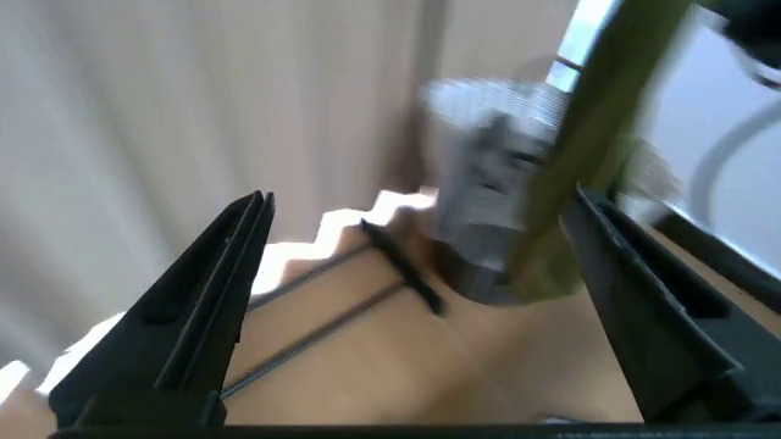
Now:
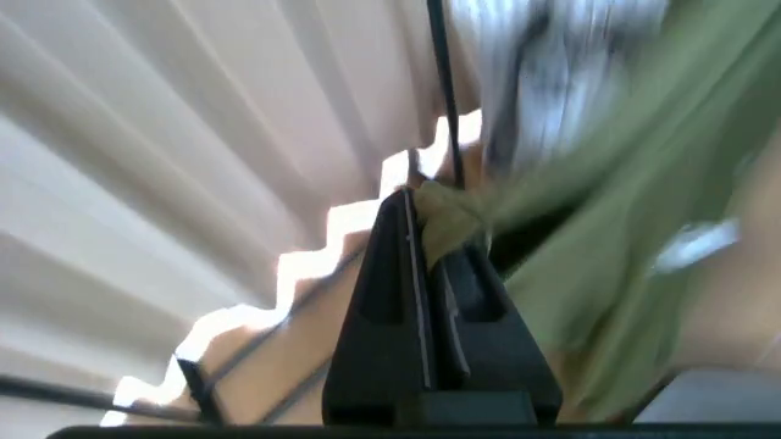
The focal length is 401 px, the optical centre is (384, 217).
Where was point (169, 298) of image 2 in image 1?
[96, 284]
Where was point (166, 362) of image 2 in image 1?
[62, 354]
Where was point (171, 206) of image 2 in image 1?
[149, 195]
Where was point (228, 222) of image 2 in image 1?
[188, 225]
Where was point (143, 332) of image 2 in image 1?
[54, 314]
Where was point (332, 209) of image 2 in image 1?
[280, 239]
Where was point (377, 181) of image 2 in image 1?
[326, 225]
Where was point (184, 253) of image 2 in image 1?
[146, 240]
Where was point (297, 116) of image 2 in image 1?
[282, 150]
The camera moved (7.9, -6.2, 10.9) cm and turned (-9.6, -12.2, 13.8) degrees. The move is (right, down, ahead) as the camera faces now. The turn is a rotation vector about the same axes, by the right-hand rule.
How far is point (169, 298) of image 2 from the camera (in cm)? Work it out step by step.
Same point in image 1: (96, 284)
Lens distortion: small
Corrected for the turn = (96, 284) rotated by (9.6, 12.2, -13.8) degrees = (227, 261)
Shift in x = 227 − 169 = 58 px
Pixels from centre = 227 − 384 = -157 px
Depth = (focal length × move right − pixels from centre × move ahead) ÷ shift = (401 × 7.9 − (-157) × 10.9) ÷ 58 = (3167.9 − (-1711.3)) ÷ 58 = 4879.2 ÷ 58 = 84.1 cm
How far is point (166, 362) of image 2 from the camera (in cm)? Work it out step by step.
Same point in image 1: (62, 354)
Lens distortion: small
Corrected for the turn = (62, 354) rotated by (9.6, 12.2, -13.8) degrees = (220, 322)
Shift in x = 220 − 166 = 54 px
Pixels from centre = 220 − 384 = -164 px
Depth = (focal length × move right − pixels from centre × move ahead) ÷ shift = (401 × 7.9 − (-164) × 10.9) ÷ 54 = (3167.9 − (-1787.6)) ÷ 54 = 4955.5 ÷ 54 = 91.8 cm
